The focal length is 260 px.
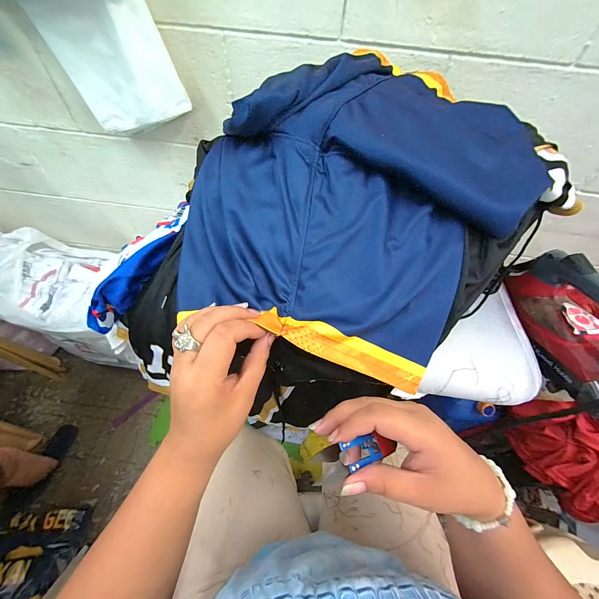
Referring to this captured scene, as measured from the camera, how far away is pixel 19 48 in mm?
511

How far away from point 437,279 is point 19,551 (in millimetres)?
1206

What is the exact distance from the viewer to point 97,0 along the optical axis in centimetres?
40.5

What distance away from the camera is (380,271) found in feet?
0.853

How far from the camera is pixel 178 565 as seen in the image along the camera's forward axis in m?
0.217

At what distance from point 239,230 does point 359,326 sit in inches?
6.05

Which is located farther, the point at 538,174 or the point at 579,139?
the point at 579,139

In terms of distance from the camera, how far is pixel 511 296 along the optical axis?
46.2 centimetres

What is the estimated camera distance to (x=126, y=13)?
41.6 cm

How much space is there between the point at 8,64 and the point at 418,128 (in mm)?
842

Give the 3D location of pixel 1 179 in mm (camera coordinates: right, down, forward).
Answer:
(-890, -359, 766)

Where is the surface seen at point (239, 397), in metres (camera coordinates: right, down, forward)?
(-0.050, 0.081, 0.212)

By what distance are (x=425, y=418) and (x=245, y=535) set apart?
0.361 m

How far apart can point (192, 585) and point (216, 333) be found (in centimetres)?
39.6

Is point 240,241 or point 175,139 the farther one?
point 175,139

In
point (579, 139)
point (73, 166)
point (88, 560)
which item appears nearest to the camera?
point (88, 560)

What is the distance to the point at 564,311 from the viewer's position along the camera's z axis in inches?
16.08

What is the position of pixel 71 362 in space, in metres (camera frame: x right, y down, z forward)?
(-0.940, 0.261, 1.060)

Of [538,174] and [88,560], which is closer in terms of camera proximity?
[88,560]

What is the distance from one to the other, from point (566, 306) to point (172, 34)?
2.731 ft

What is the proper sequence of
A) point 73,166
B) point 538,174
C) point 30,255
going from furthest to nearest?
point 30,255, point 73,166, point 538,174

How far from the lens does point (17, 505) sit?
777mm

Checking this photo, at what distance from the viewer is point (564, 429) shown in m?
0.581
